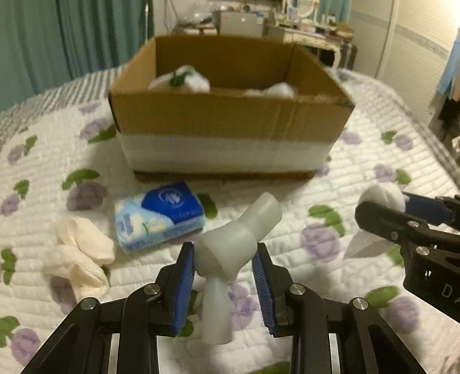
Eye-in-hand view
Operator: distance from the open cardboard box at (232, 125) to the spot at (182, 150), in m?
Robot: Around 0.049 m, point to point.
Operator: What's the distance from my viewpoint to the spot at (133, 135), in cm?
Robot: The camera is 16.5 cm from the spot at (133, 135).
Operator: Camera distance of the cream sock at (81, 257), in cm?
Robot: Its depth is about 12.1 cm.
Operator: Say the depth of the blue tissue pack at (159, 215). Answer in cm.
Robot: Close to 16.1 cm.
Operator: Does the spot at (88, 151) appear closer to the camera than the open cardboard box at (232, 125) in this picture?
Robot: no
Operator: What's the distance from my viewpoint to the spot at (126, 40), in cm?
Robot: It's roughly 154.0 cm from the lens.
